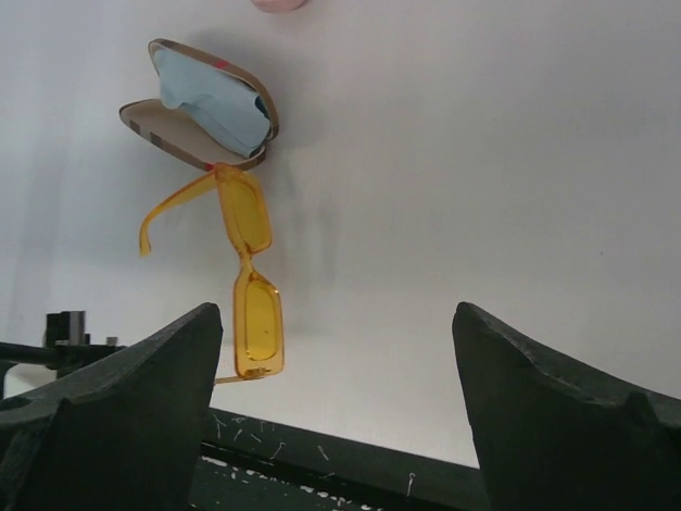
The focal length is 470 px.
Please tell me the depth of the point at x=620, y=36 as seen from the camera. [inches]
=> 11.1
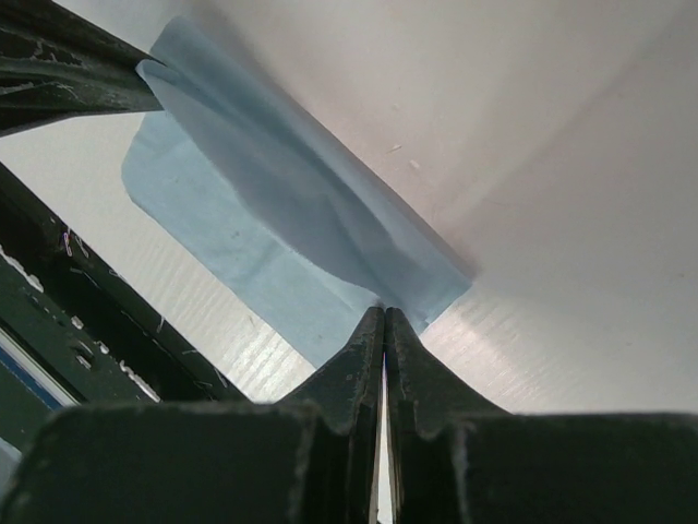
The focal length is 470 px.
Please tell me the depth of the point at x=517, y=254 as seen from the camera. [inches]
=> 5.9
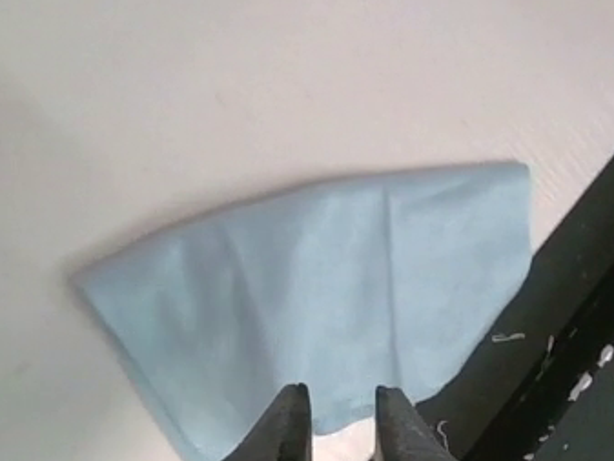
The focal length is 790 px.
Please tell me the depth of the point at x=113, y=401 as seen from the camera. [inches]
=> 8.1
